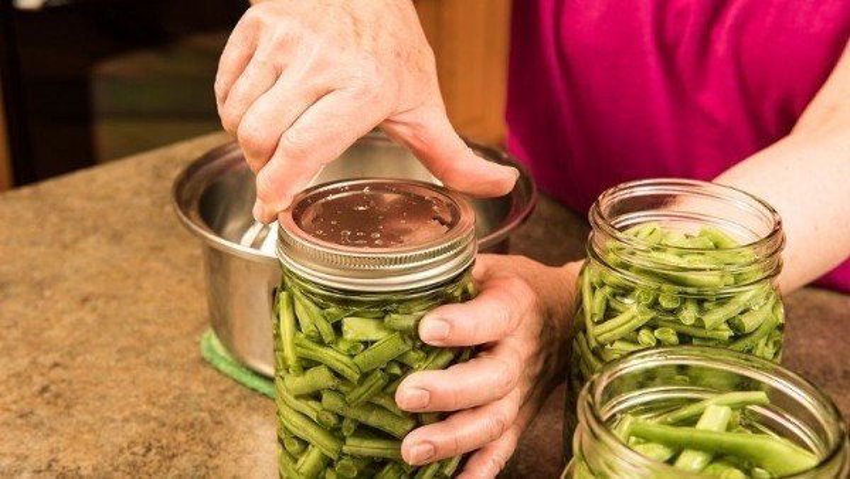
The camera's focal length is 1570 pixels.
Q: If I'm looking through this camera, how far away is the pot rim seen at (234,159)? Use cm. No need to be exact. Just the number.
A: 91
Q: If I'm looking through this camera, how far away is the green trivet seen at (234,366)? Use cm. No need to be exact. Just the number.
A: 84
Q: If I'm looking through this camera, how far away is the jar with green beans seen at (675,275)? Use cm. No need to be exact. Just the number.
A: 66
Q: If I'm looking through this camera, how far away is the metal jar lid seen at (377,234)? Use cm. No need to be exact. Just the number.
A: 67
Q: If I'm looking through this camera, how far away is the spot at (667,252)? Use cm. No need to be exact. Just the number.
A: 66
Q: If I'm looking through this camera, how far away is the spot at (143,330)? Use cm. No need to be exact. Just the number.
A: 89
